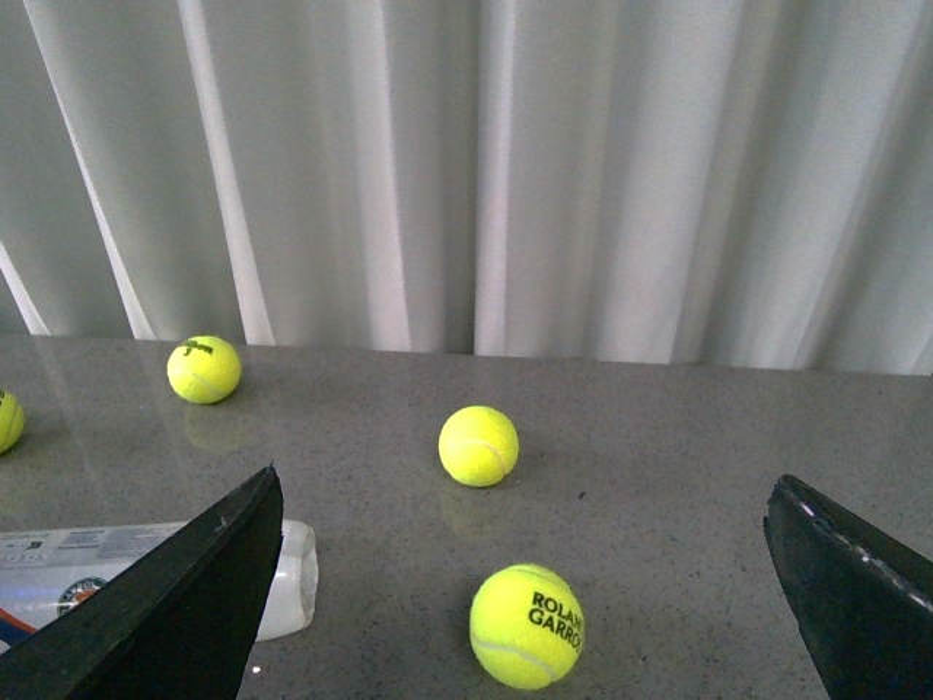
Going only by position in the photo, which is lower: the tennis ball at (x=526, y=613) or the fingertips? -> the tennis ball at (x=526, y=613)
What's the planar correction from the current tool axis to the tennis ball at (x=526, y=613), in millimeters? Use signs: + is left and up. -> -25, -217
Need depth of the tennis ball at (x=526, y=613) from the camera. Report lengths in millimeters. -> 324
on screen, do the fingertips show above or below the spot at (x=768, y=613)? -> above
